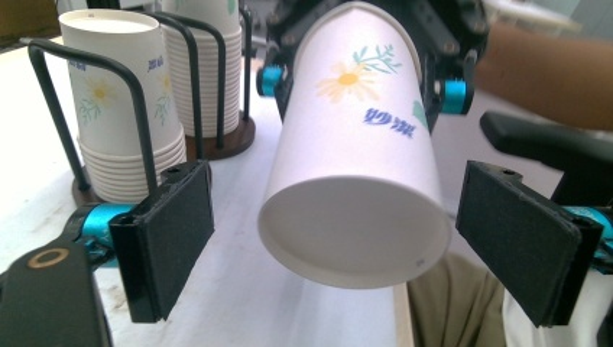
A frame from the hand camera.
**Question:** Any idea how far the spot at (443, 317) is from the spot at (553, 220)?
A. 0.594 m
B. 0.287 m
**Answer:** B.

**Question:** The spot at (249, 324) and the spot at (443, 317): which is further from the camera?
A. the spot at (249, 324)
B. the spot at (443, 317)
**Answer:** B.

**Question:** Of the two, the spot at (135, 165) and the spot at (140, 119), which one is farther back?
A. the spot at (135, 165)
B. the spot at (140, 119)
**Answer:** A.

